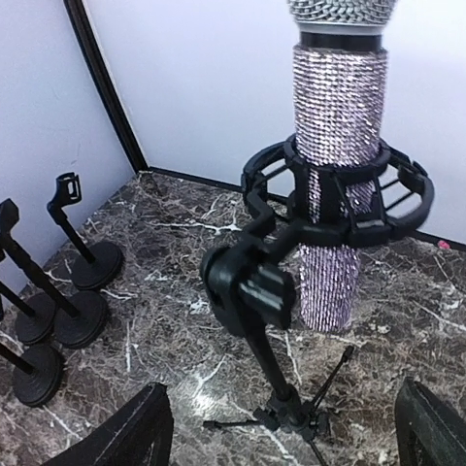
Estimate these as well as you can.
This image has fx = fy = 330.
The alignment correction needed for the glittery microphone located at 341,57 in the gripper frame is 21 millimetres right and 99 millimetres up.
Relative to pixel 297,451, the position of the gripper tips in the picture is higher.
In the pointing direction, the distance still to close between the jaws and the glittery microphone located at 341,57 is 69 millimetres.
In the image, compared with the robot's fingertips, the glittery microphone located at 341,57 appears higher.
